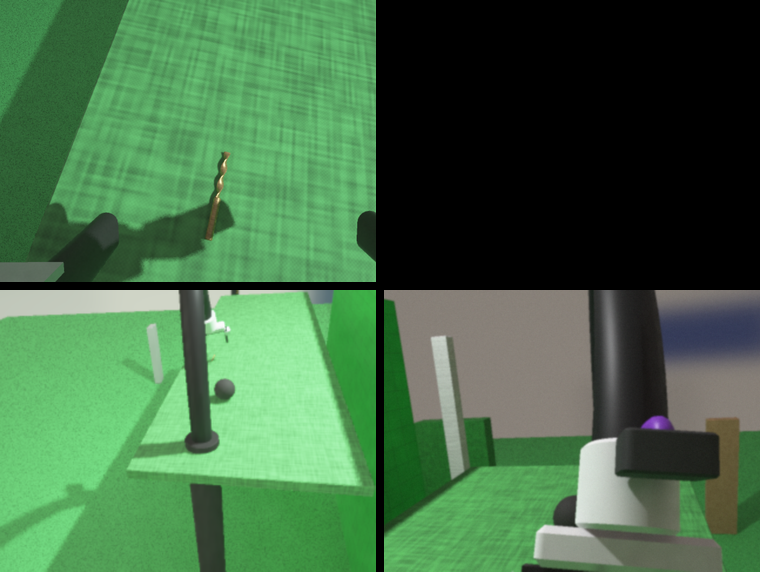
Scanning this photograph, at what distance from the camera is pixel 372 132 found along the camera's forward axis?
8.84 inches

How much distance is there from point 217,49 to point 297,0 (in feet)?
0.368

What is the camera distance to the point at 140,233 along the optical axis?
0.606 ft

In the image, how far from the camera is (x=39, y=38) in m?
1.273

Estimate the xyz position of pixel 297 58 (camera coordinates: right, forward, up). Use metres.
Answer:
(0.102, 0.250, 0.077)

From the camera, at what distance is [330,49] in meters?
0.257

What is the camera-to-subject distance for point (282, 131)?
220 millimetres

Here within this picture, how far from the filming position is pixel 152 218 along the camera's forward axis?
0.618 feet

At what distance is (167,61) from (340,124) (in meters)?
0.157

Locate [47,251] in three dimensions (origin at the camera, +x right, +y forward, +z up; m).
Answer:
(-0.087, 0.178, -0.069)

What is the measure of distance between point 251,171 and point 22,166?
42.16 inches

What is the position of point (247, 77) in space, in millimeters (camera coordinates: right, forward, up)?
(52, 238, 55)

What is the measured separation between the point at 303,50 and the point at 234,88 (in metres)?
0.084

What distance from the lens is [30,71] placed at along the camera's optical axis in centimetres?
120.7

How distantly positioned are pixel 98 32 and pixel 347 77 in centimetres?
128.1

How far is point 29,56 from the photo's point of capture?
1236 millimetres

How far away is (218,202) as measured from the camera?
19.0 centimetres
